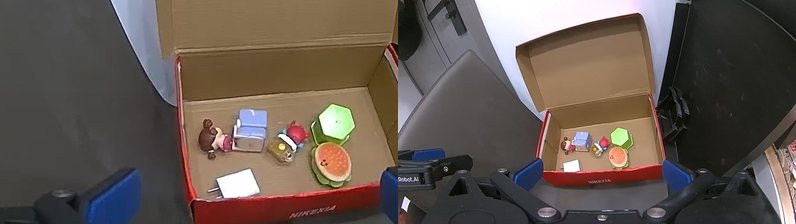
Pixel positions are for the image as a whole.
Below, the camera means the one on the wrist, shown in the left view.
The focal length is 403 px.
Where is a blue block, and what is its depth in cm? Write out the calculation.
Pixel: (251, 130)
Opposite edges: (248, 150), (251, 109)
Apparent size = √((251 - 248)² + (150 - 109)²) = 41 px
Physical size ≈ 5.6 cm
Distance = focal length × physical size / apparent size = 403 × 5.6 / 41 = 55.0 cm
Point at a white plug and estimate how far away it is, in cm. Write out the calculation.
Pixel: (237, 182)
Opposite edges: (219, 191), (256, 180)
Apparent size = √((256 - 219)² + (191 - 180)²) = 39 px
Physical size ≈ 4.8 cm
Distance = focal length × physical size / apparent size = 403 × 4.8 / 39 = 49.6 cm
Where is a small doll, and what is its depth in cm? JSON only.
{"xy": [212, 141], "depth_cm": 51.6}
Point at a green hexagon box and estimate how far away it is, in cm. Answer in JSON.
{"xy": [332, 122], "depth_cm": 53.0}
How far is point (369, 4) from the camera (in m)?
0.508
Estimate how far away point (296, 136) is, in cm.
54.0
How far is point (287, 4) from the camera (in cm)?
49.0
